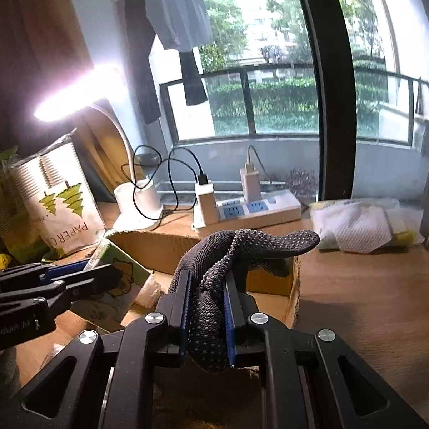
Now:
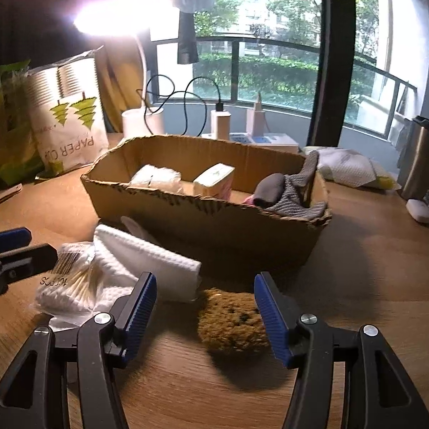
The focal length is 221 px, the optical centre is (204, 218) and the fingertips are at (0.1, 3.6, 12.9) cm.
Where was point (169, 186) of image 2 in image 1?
[142, 292]
